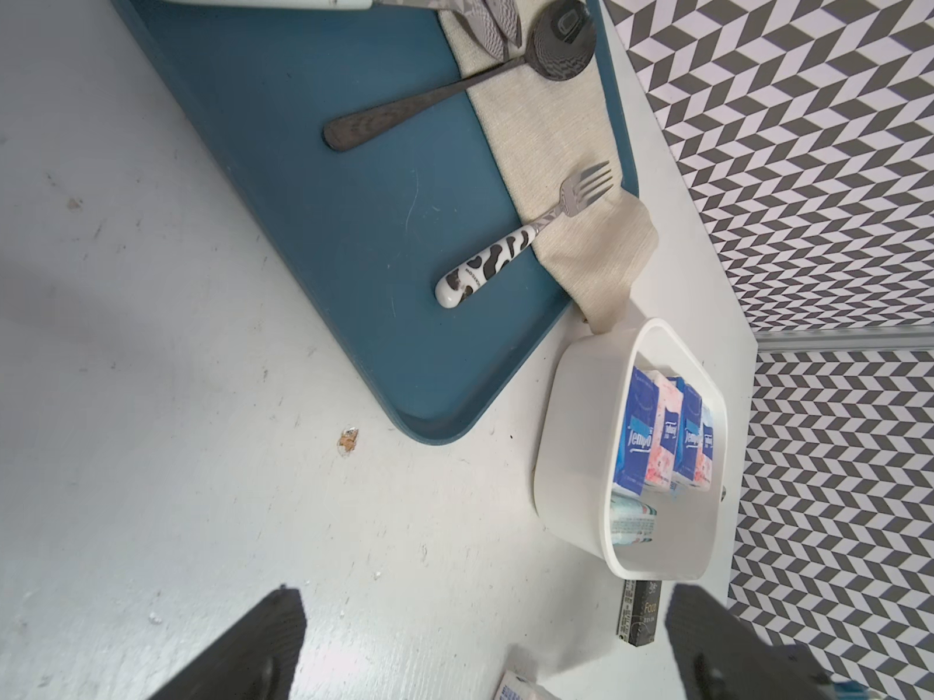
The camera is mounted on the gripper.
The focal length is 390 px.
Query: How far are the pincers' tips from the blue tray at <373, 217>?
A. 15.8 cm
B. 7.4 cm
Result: A. 15.8 cm
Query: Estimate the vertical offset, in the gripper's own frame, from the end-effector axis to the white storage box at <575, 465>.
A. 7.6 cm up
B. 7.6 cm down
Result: B. 7.6 cm down
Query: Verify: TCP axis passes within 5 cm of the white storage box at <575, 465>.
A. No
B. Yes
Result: A. No
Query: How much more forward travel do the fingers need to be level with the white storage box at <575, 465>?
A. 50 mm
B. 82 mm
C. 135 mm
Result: C. 135 mm
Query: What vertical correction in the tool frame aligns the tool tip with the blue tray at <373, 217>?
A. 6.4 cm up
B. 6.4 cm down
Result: A. 6.4 cm up
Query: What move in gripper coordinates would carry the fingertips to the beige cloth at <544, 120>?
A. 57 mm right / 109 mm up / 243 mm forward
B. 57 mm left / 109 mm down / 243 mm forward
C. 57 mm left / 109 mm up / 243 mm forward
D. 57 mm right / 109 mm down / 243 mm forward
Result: A. 57 mm right / 109 mm up / 243 mm forward
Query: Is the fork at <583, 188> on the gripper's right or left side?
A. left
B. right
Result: B. right
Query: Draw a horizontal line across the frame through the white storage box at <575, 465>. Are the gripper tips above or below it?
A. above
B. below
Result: B. below
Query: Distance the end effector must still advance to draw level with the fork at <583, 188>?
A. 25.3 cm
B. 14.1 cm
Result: A. 25.3 cm
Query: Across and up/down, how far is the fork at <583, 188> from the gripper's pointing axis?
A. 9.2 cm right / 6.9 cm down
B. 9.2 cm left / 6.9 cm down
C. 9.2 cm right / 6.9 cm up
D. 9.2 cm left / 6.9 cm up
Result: C. 9.2 cm right / 6.9 cm up
